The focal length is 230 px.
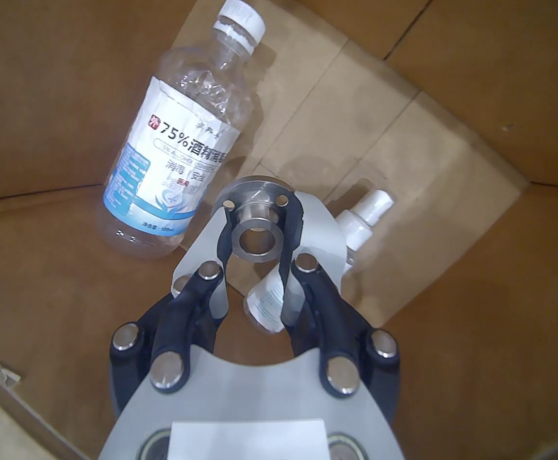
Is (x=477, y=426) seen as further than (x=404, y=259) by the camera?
No

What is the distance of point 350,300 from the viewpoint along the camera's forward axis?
0.700 ft

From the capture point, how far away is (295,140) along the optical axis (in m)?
0.180

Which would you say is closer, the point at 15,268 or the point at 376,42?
the point at 15,268

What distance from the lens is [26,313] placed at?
0.103m

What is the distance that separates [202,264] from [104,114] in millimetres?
169

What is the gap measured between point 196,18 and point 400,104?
170 mm

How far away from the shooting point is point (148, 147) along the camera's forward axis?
13.1 centimetres

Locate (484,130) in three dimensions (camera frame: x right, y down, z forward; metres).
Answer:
(0.134, -0.064, 0.146)

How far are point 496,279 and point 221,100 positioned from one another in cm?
20.4

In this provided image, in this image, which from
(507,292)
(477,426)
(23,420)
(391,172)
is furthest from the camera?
(391,172)

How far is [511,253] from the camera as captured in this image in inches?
5.83

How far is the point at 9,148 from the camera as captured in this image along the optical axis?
0.118 metres

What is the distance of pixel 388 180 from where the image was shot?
18.0 centimetres

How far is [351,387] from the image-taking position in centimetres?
6.0

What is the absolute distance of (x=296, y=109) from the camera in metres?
0.173

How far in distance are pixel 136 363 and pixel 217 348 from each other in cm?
11.2

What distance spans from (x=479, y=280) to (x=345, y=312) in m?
0.138

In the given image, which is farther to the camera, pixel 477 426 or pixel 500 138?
pixel 500 138

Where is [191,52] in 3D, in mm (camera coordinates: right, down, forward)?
(-54, -110, 129)

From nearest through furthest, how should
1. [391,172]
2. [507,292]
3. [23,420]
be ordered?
[23,420]
[507,292]
[391,172]

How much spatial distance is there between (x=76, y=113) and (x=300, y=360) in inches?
8.09

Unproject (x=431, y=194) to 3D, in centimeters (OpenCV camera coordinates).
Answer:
(11.5, -2.7, 17.9)
